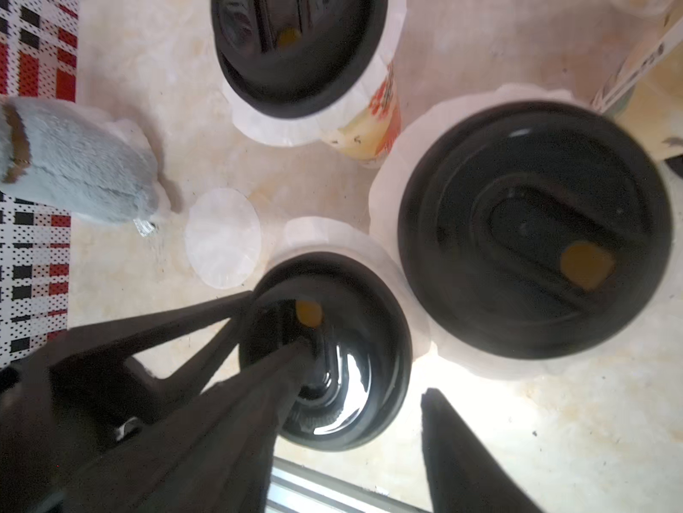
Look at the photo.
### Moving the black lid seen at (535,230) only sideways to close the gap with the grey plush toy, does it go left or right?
left

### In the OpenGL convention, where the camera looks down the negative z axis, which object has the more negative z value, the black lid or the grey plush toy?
the grey plush toy

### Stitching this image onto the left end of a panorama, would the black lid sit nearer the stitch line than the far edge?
yes

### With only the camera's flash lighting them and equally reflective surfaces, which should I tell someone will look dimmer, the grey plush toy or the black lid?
the grey plush toy

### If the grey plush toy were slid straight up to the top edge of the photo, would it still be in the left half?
yes

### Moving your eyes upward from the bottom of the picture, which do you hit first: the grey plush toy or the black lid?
the black lid

